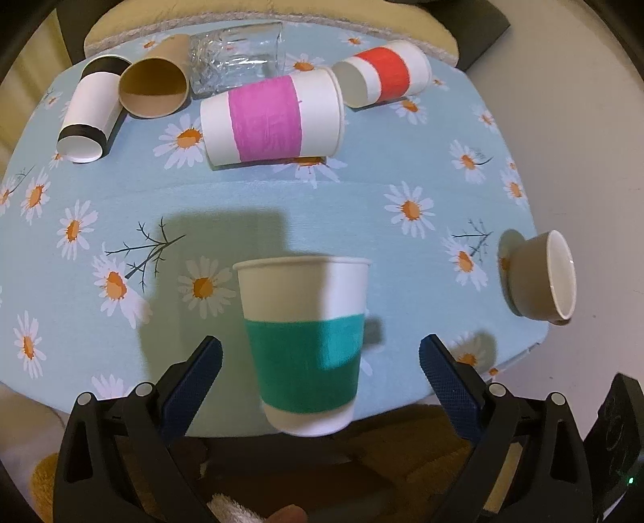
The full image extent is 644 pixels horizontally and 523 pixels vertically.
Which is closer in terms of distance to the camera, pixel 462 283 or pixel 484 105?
pixel 462 283

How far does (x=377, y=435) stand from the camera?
0.35 meters

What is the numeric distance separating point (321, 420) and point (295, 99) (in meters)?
0.18

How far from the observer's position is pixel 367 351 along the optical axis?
0.18 m

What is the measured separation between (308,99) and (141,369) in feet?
0.71

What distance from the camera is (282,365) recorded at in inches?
4.25

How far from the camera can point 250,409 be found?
14.9cm

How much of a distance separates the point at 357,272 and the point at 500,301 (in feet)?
0.70

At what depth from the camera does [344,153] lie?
0.20 meters

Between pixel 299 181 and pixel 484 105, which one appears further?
pixel 484 105

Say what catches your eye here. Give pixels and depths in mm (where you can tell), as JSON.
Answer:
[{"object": "daisy tablecloth", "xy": [362, 208], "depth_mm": 196}, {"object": "beige ceramic cup", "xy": [540, 280]}, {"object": "red-banded cup", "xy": [382, 76], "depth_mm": 174}, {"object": "clear glass", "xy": [236, 56]}, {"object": "brown cup", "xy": [155, 88], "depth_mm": 152}, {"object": "pink-banded cup", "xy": [270, 118], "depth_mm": 131}]

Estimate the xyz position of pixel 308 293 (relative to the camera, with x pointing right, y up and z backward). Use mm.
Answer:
(-7, -10, -104)

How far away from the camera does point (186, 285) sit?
0.501 feet

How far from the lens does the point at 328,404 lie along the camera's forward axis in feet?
0.36

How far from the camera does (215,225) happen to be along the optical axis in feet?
0.54

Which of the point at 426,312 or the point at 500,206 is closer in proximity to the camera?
the point at 426,312

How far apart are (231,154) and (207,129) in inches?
1.01

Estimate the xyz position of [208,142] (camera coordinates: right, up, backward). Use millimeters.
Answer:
(-74, 82, -132)
